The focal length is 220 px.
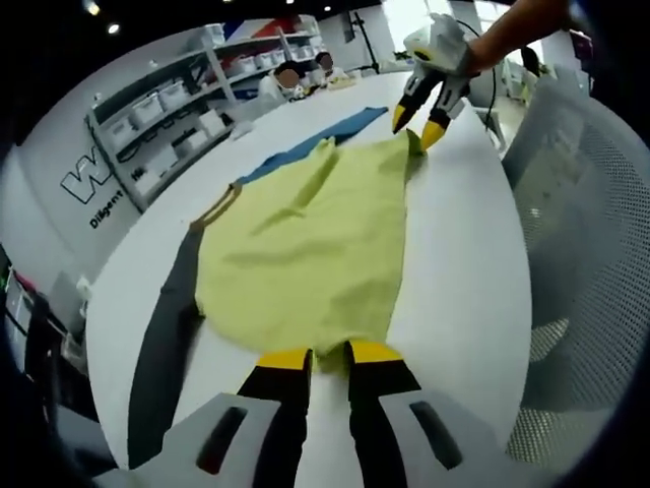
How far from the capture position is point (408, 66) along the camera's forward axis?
7.053 feet

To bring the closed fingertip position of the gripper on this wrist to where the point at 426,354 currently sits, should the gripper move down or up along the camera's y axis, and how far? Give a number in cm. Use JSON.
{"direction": "down", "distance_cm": 2.6}

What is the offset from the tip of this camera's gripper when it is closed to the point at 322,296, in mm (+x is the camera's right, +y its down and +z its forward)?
(-3, -6, 53)

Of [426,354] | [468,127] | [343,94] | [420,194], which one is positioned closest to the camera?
[426,354]

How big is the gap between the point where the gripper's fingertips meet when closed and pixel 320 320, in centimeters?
3.7

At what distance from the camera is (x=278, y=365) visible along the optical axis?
83mm

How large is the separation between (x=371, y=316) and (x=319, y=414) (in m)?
0.083

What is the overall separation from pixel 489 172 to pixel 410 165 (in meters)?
0.117

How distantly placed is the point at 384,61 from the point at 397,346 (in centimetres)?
359.4

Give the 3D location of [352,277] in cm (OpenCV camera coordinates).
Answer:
(2.0, 2.8, 17.9)

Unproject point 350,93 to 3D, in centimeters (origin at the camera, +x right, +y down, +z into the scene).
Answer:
(10.7, -74.1, 87.7)

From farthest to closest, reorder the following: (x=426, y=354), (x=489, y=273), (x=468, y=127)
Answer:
(x=468, y=127)
(x=489, y=273)
(x=426, y=354)

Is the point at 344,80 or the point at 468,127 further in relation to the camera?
the point at 344,80

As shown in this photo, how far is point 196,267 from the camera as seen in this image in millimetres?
259

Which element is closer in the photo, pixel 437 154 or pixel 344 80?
pixel 437 154

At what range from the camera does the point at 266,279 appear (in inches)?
8.32

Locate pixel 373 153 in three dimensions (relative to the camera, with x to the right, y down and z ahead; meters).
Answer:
(0.071, -0.145, 0.322)

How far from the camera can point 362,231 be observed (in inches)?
8.38

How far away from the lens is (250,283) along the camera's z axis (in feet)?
0.700

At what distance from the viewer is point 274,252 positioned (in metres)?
0.225

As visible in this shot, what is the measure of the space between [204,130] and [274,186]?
2.343m

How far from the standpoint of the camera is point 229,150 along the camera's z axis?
737mm

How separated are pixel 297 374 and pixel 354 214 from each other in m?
0.186

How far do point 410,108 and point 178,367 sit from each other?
45.0 centimetres

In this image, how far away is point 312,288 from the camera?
18.8cm

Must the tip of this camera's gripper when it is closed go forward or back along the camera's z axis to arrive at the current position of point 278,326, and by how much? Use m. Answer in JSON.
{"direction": "forward", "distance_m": 0.045}

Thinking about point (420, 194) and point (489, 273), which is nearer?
point (489, 273)
